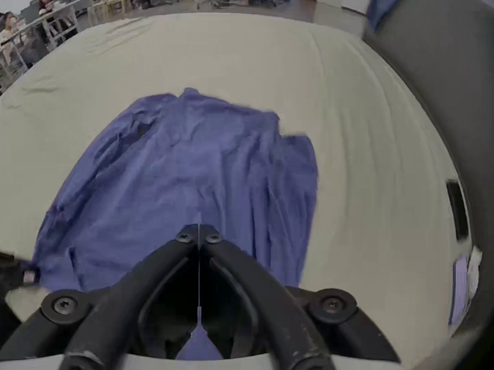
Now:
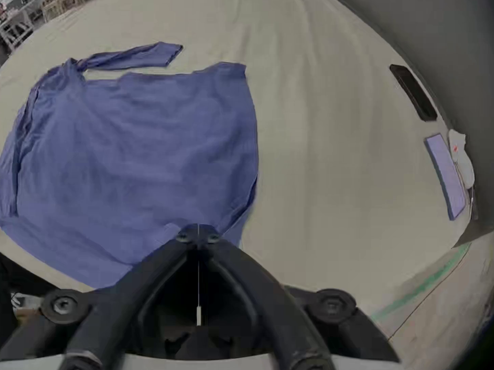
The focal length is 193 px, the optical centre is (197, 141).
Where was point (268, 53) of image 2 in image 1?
[365, 163]
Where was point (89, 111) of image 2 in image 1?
[170, 203]
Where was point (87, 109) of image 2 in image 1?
[166, 197]
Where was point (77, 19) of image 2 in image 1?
[131, 35]
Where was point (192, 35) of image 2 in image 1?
[289, 115]
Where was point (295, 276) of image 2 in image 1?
out of view
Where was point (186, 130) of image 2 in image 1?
[297, 263]
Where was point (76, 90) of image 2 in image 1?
[145, 157]
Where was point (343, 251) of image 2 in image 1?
out of view
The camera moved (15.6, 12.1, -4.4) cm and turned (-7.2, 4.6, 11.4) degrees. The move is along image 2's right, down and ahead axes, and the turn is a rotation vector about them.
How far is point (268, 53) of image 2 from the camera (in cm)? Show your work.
Same point in image 1: (365, 163)
Lens distortion: too large to triangulate
Depth by eye ≈ 34.9 cm
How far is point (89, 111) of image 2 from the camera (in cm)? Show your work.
Same point in image 1: (170, 203)
Lens distortion: too large to triangulate
Depth by eye ≈ 32.6 cm
